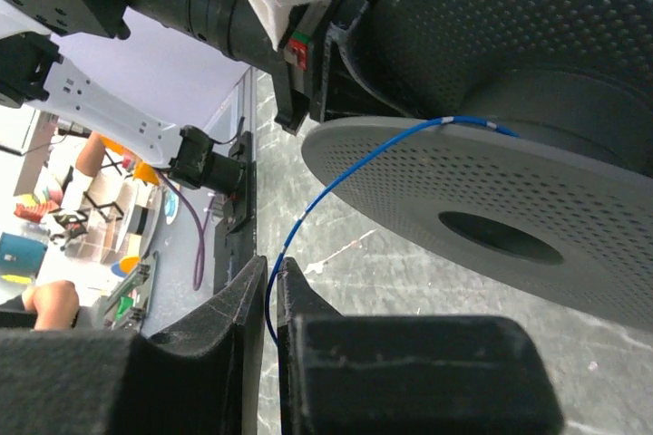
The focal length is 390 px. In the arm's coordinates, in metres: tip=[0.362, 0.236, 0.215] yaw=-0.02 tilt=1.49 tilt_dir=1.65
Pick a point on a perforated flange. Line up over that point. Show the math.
Perforated flange: at (541, 217)
Going straight down, the gripper lands at: (521, 349)
Offset right in the image ≈ 0.077 m
Offset up in the image ≈ 0.006 m
Image right, in the arm's axes = (cos(yaw), sin(yaw)) = (cos(-0.02), sin(-0.02)) = (1.000, -0.020)
Image up, in the arm's axes = (-sin(yaw), cos(yaw)) = (0.020, 1.000)
Move = offset right × image right + offset up × image up = 0.077 × (1.000, -0.020) + 0.006 × (0.020, 1.000) = (0.077, 0.004) m
Target = tip + move = (0.362, 0.236) + (0.077, 0.004) = (0.439, 0.240) m
Length of the move = √(0.077² + 0.004²) = 0.077 m
Already lined up (within 0.02 m)? 0.077 ≥ 0.02, so no
